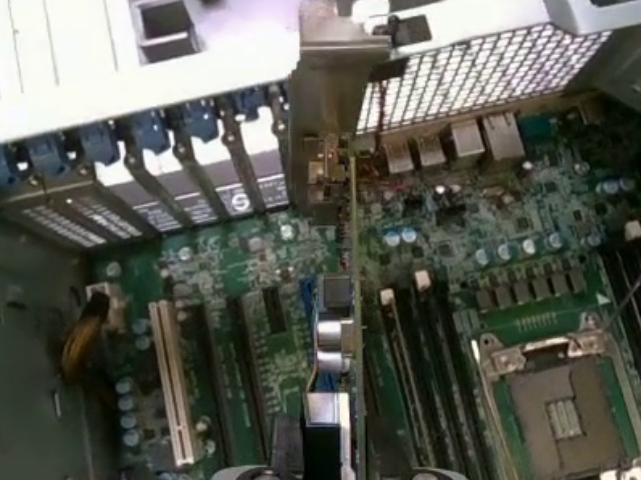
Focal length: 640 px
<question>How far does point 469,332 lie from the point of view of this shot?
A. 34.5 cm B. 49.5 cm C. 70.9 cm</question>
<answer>A. 34.5 cm</answer>
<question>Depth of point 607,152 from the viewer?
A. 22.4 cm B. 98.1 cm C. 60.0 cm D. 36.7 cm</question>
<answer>D. 36.7 cm</answer>
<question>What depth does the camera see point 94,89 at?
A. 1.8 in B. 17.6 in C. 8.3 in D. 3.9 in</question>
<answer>C. 8.3 in</answer>
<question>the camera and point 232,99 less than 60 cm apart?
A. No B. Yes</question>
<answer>B. Yes</answer>
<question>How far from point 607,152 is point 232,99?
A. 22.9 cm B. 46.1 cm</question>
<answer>A. 22.9 cm</answer>
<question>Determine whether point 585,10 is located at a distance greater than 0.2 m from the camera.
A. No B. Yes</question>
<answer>B. Yes</answer>
